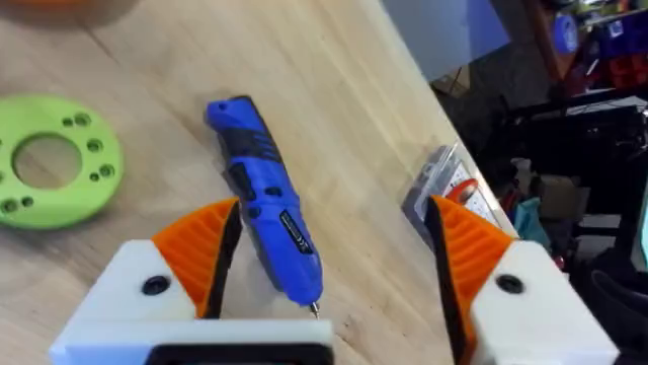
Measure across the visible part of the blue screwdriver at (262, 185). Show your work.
Real size ≈ 20.2 cm
Edges: (228, 100), (310, 305)
Size in the image = √((310 - 228)² + (305 - 100)²) = 221 px
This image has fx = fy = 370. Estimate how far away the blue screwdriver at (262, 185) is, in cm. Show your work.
Distance from the camera = focal length × real size / size in the image = 370 × 20.2 / 221 = 33.8 cm
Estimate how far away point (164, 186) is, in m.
0.308
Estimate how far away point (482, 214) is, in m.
0.531
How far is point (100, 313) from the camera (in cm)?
10.2
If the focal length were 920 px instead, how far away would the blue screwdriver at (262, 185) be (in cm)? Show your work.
Distance from the camera = focal length × real size / size in the image = 920 × 20.2 / 221 = 84.1 cm
